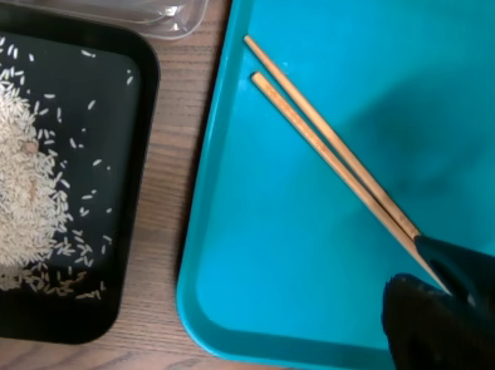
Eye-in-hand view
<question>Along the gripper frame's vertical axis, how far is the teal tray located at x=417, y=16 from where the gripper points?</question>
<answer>The gripper should go 28 millimeters up.</answer>
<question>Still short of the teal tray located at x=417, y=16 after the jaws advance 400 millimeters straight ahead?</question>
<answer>no</answer>
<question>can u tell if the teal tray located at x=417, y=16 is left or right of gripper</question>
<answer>Should be right.</answer>
